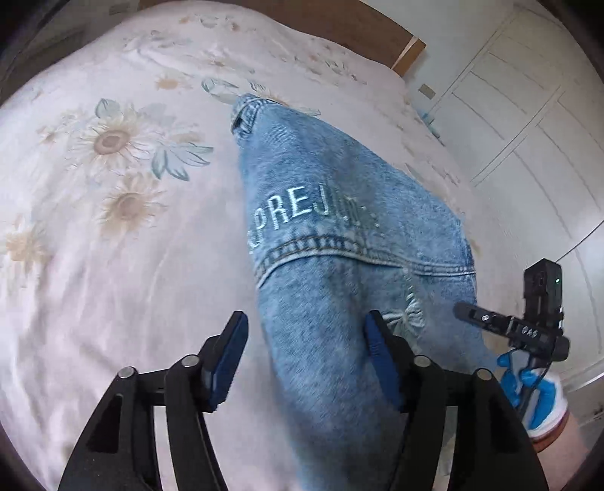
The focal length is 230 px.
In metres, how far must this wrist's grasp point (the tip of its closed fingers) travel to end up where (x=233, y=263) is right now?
0.085

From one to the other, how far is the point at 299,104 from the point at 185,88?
0.230 meters

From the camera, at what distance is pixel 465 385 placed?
0.202ft

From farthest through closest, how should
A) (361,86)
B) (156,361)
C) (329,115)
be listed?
(361,86)
(329,115)
(156,361)

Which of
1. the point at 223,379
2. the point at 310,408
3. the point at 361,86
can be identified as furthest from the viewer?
the point at 361,86

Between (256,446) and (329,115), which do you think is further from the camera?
(329,115)

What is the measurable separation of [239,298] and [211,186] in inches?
4.70

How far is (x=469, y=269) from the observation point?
0.234m

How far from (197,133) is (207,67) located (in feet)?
1.038

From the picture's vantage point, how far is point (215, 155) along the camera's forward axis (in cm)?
24.2

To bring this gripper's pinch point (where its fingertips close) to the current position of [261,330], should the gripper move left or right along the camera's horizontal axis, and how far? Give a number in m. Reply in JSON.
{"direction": "left", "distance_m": 0.032}

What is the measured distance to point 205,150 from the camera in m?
0.241

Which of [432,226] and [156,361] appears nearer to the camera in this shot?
[156,361]

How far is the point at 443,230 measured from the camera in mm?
244

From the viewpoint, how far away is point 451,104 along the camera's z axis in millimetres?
1364

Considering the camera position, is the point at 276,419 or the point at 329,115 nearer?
the point at 276,419

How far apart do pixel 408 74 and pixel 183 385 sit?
6.733ft

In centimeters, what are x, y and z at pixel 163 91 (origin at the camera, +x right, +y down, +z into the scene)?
(-24.2, -28.4, 27.4)

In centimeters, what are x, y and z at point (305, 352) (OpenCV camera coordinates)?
(0.1, 5.1, 11.2)

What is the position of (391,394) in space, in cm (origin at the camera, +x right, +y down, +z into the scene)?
(3.3, 5.2, 7.1)

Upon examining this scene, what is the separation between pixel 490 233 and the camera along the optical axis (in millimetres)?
559

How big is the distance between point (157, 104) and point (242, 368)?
0.377 m

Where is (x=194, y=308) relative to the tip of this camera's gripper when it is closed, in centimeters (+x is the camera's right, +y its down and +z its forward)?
(-8.0, 0.5, 2.6)

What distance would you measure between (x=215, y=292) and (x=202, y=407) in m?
0.115

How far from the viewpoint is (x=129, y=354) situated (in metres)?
0.117

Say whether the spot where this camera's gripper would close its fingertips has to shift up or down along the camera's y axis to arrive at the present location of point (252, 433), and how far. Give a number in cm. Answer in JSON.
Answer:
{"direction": "down", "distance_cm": 9.0}

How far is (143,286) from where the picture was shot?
14.5cm
